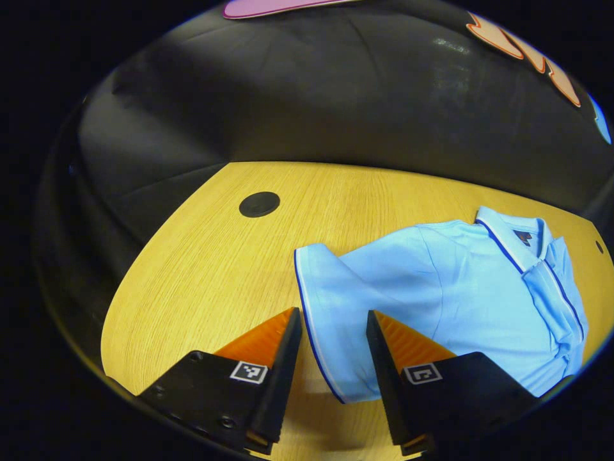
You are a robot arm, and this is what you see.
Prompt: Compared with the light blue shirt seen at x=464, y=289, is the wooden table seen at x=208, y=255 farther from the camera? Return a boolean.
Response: True

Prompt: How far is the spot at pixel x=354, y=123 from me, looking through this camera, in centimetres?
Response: 24.5

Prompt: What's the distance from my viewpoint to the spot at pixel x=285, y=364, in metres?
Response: 0.084

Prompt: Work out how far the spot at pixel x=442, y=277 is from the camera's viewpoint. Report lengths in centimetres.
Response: 14.5

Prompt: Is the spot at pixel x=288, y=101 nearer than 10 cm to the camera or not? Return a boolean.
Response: False

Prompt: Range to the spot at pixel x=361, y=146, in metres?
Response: 0.271

